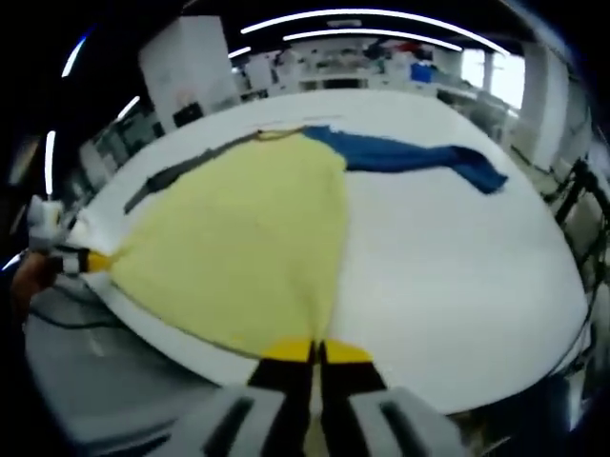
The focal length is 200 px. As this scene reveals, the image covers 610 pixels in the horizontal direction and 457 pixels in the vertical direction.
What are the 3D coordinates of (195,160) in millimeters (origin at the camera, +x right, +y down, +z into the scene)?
(-290, -214, 402)

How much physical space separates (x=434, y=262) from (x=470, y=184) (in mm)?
176

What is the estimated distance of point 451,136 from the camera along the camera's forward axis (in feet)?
1.09

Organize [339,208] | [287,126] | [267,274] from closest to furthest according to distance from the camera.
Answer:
[267,274] < [339,208] < [287,126]

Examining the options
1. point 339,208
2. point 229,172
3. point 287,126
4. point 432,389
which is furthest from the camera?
point 287,126

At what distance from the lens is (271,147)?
348mm

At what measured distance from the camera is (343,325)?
136mm

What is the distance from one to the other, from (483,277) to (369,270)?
0.12 m

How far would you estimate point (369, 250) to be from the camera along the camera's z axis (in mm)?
175

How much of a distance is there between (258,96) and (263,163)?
2.89 m

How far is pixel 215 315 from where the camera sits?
149 millimetres

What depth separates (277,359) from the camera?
84mm

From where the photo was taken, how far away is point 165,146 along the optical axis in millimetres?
738

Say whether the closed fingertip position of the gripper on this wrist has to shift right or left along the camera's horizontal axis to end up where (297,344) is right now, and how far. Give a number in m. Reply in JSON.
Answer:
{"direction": "left", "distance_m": 0.019}

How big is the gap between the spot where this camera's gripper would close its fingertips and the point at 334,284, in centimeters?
3.5

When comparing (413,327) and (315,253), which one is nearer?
(413,327)

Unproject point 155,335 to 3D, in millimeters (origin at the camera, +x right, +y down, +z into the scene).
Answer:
(-161, 92, 144)

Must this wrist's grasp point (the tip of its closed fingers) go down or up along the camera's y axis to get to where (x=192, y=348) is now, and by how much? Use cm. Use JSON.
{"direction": "down", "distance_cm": 3.4}

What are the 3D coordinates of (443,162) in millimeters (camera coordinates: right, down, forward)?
(209, -135, 250)

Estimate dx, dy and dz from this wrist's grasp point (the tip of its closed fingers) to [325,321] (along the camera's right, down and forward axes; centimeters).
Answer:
(-0.3, -0.5, 0.0)

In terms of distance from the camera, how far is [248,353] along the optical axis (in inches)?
5.00

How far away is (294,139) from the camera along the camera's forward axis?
0.35 metres

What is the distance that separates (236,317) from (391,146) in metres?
0.33

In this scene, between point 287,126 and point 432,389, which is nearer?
point 432,389

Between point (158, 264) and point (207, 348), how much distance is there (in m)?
0.13

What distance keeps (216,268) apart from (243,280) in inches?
1.41
